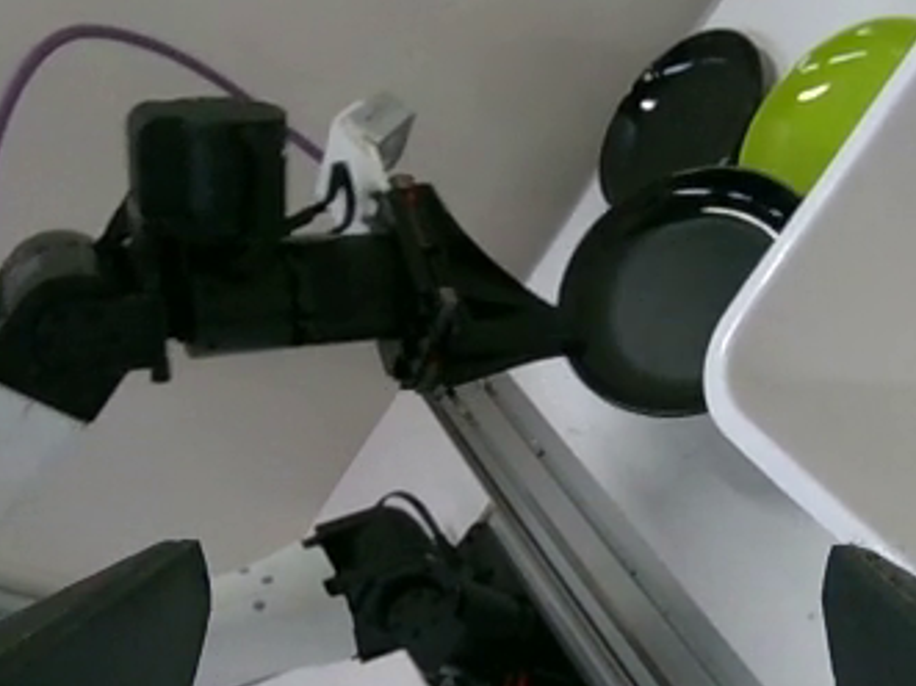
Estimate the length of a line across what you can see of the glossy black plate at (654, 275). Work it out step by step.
True span ≈ 14.5 cm
Edge pixels: (607, 400), (713, 169)
Span in pixels = √((713 − 607)² + (400 − 169)²) = 254 px
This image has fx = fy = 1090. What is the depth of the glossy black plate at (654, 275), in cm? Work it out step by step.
Distance from the camera = focal length × true span / span in pixels = 1090 × 14.5 / 254 = 62.2 cm
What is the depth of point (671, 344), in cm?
58.4
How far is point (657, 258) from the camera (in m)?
0.614
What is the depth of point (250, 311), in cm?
51.6
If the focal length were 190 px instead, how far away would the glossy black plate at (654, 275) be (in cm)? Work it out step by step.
Distance from the camera = focal length × true span / span in pixels = 190 × 14.5 / 254 = 10.8 cm
